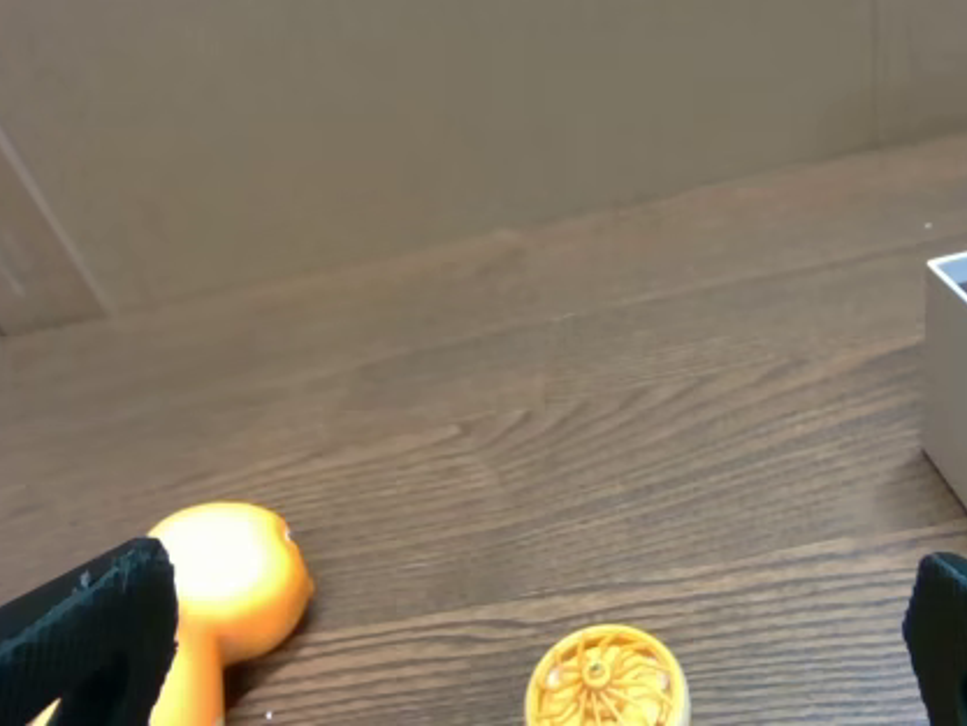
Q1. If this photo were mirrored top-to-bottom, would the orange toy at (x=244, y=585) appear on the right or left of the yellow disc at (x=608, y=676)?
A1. left

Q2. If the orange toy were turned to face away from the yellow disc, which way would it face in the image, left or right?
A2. left

